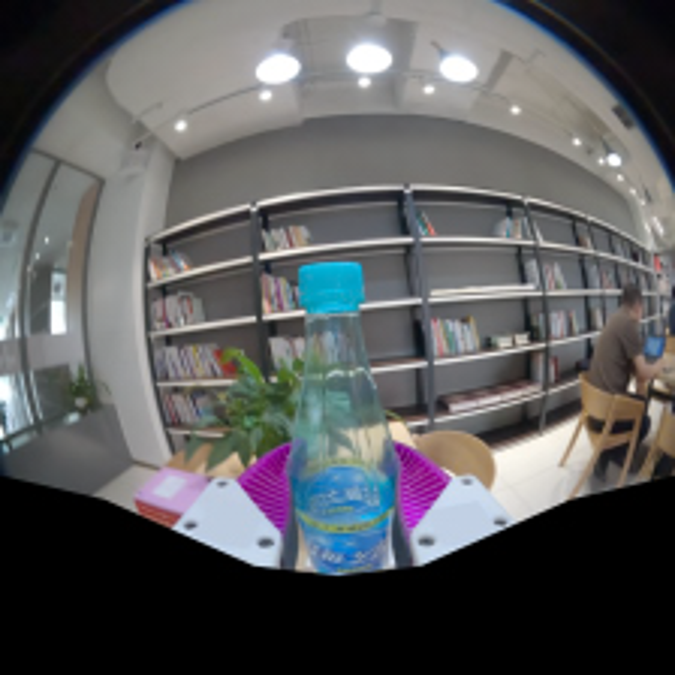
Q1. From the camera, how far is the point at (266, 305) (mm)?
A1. 1752 mm

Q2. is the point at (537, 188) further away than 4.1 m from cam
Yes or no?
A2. no

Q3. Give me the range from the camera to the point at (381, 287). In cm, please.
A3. 193.4 cm

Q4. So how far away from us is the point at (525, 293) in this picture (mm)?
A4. 1573 mm

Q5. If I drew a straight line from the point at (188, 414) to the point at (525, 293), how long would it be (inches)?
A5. 112.9 in

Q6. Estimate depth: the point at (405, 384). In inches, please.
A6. 78.4 in

